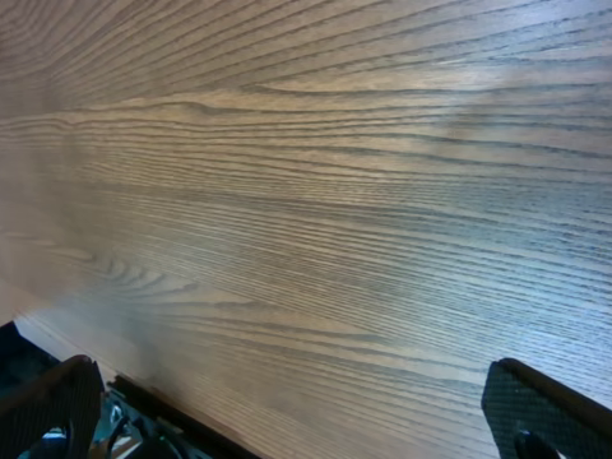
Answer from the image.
1. depth of the point at <179, 372>
I need it in metres. Digits only.
0.469
2. Which is farther from the spot the photo was taken from, the point at <89, 258> or the point at <284, 119>?
point at <89, 258>
3. Depth reading at the point at <96, 328>? I need it in metres. Digits only.
0.570
4. In this picture, how far from the camera is the point at <537, 55>? I need it in metres. Digits only.
0.169
5. Give me the direct distance from the point at <89, 258> to the point at <217, 200>. I need it in metres. Digits only.
0.268
6. In this picture, how far from the camera is the point at <502, 388>? I need it in metres. Digits only.
0.090
7. Compute the depth of the point at <217, 200> in camera coordinates. I need it in metres. Digits only.
0.315
